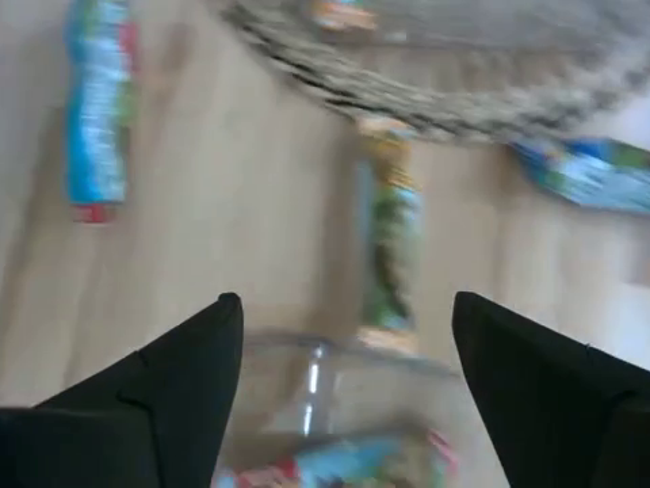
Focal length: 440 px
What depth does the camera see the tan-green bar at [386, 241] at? About 23.8 centimeters
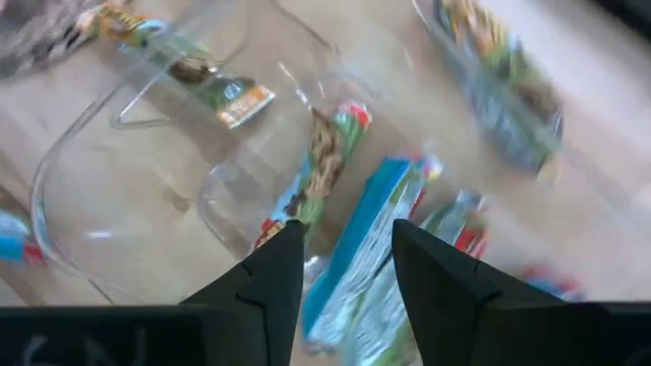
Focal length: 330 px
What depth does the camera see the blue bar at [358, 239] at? About 18.9 centimeters
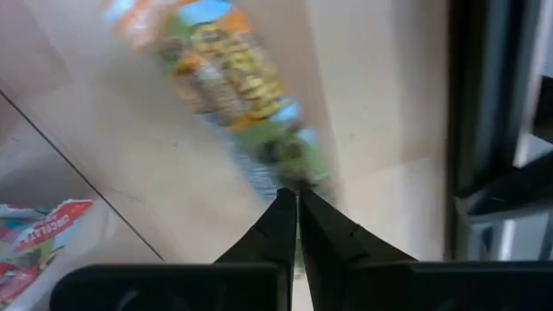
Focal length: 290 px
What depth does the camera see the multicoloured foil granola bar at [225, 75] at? About 9.0 centimeters
